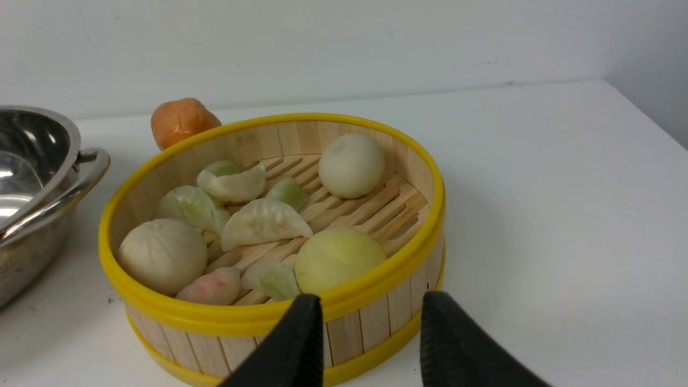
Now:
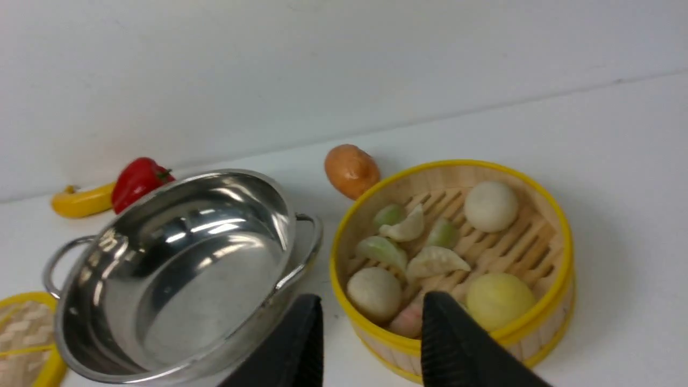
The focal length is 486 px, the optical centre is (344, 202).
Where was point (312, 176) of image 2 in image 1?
[143, 144]
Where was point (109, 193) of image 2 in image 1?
out of view
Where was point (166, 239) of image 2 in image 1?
out of view
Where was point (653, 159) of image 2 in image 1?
[545, 151]
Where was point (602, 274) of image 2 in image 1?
[484, 263]
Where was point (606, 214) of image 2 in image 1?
[491, 199]
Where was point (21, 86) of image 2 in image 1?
out of view
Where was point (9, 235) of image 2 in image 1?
out of view
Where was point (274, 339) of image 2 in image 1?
on the gripper
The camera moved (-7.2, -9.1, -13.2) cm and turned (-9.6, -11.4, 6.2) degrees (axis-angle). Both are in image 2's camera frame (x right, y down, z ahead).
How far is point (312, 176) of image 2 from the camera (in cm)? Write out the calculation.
Same point in image 1: (143, 144)
Lens distortion: small
Without the rotation = (143, 144) rotated by (9.6, 11.4, -6.2) degrees = (236, 82)
Disparity in y = 82 - 176 = -94 px
Pixels from centre = 82 - 202 = -120 px
Depth = (focal length * move down - pixels from centre * move ahead) / disparity = (486 * (-9.1) - (-120) * (-13.2)) / (-94) = (-4422.6 - 1584) / (-94) = -6006.6 / (-94) = 63.9 cm
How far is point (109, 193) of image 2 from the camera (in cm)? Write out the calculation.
Same point in image 1: out of view, so can't triangulate
Depth ~ 66.5 cm
